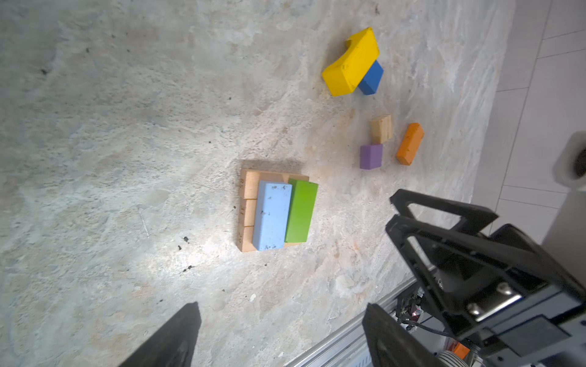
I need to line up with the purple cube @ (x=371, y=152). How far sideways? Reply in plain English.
I need to move sideways to line up with the purple cube @ (x=371, y=152), and the move is 12.3 cm right.

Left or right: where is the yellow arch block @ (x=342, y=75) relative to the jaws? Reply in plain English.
In the photo, the yellow arch block @ (x=342, y=75) is found to the right of the gripper.

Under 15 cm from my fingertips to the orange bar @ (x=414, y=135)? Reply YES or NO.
NO

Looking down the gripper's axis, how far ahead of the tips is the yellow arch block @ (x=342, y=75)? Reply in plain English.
Along where the gripper points, the separation between its tips and the yellow arch block @ (x=342, y=75) is 17.1 cm.

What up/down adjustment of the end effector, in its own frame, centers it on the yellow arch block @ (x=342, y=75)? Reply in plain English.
The up/down offset of the yellow arch block @ (x=342, y=75) from the tool axis, in the tool frame, is 9.6 cm up.

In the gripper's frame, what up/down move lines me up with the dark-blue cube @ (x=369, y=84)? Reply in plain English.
The up/down move of the end effector in its own frame that lines it up with the dark-blue cube @ (x=369, y=84) is 8.9 cm up.

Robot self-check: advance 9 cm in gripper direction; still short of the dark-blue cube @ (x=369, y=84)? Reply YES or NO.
YES

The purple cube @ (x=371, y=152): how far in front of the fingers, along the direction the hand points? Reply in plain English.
The fingertips would draw level with the purple cube @ (x=371, y=152) after a forward move of 20.7 cm.

